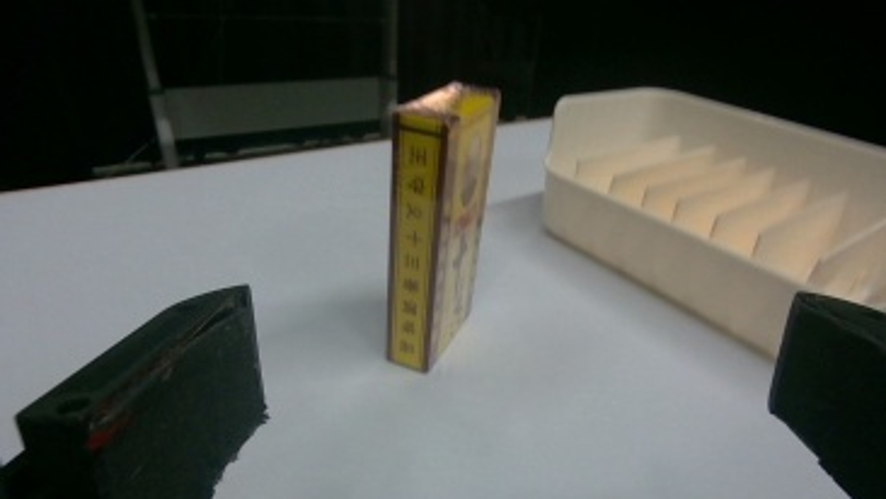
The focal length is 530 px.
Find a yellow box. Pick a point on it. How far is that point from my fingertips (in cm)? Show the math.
Where the fingertips would meet: at (512, 325), depth ≈ 11.4 cm
Yellow box: at (441, 224), depth ≈ 21.2 cm
Ahead = object depth - fingertip depth = 21.2 - 11.4 = 9.8 cm
Right of the fingertips ≈ -2.0 cm
Down from the fingertips ≈ -3.4 cm
Total distance = √(ahead² + right² + down²) = √(9.8² + (-2.0)² + (-3.4)²) = 10.6 cm
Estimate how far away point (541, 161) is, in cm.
53.5
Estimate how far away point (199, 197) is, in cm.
39.4
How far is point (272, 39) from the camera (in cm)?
172.9
